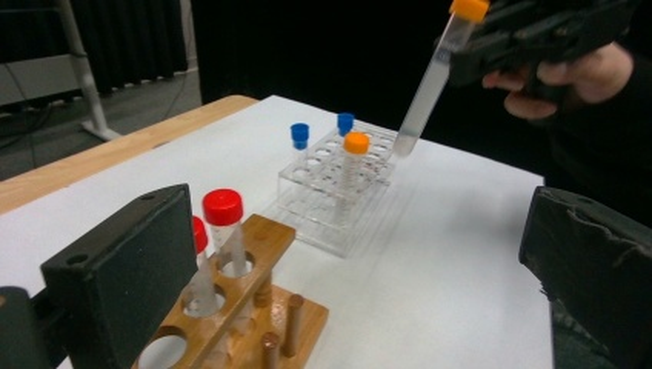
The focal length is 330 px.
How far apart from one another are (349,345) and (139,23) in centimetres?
250.3

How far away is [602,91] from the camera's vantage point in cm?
25.4

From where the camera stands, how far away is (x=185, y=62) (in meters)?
2.52

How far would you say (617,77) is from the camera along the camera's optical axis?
24.4cm

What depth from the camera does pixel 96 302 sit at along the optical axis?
2.19 inches

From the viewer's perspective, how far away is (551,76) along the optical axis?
23.8cm

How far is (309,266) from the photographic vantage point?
0.32m

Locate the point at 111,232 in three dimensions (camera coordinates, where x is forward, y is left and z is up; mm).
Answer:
(64, 41, -9)

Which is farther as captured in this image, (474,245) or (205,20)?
(205,20)

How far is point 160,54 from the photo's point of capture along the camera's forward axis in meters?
2.33

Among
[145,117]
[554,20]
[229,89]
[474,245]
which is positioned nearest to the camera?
[554,20]

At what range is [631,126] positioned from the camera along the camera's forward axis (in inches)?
10.42

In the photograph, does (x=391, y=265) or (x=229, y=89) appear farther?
(x=229, y=89)

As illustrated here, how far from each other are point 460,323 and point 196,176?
0.34 meters

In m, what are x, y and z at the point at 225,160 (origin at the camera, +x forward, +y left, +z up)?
(0.454, 0.137, 0.033)

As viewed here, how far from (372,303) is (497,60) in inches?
8.27

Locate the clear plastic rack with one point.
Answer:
(339,191)

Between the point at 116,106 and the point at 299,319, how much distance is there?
7.342ft
